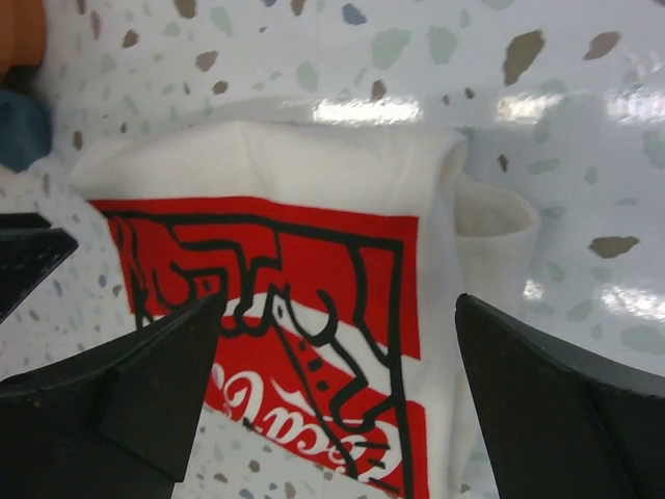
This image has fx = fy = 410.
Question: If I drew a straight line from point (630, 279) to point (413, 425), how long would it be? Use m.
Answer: 0.130 meters

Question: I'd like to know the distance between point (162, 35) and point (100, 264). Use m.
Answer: 0.228 meters

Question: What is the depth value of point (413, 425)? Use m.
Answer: 0.217 meters

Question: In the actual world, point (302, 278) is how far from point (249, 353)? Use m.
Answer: 0.084 meters

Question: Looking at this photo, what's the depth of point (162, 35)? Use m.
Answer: 0.286 meters

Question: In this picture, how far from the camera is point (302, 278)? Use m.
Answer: 0.223 meters

